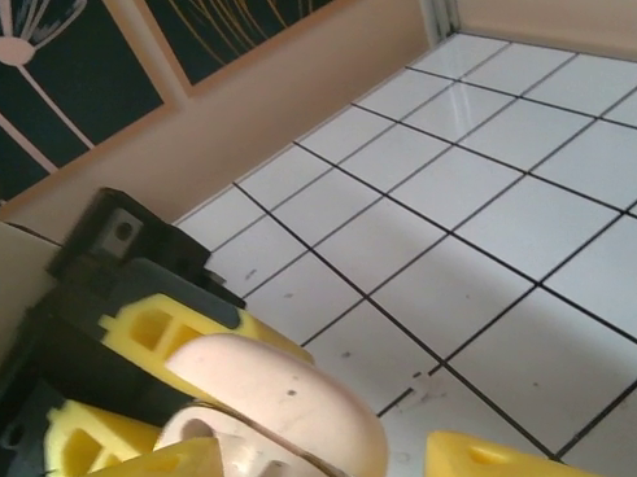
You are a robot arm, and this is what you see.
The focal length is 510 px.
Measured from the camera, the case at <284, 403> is 0.09 m away.
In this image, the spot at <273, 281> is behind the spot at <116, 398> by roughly 0.37 m.
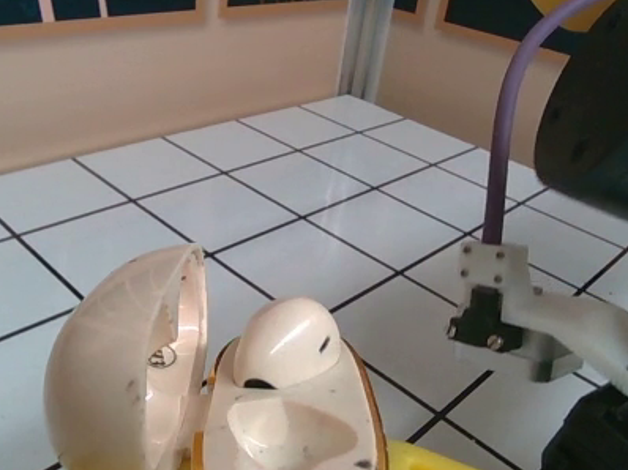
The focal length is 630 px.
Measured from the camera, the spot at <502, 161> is 0.24 m away.
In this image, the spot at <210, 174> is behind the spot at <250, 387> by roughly 0.49 m.
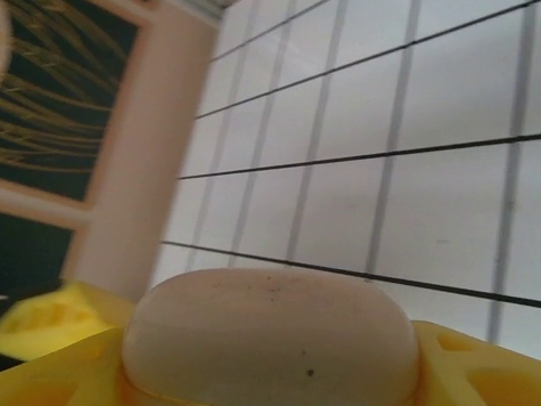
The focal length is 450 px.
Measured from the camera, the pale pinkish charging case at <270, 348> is 0.07 m away.
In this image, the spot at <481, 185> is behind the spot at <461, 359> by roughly 0.22 m.
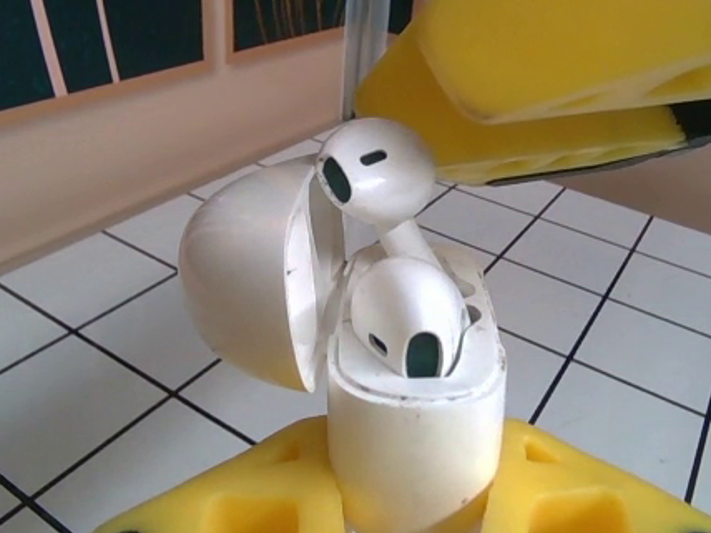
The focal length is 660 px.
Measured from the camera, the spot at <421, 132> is 0.10 m away.
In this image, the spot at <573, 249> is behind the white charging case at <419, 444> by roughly 0.55 m.
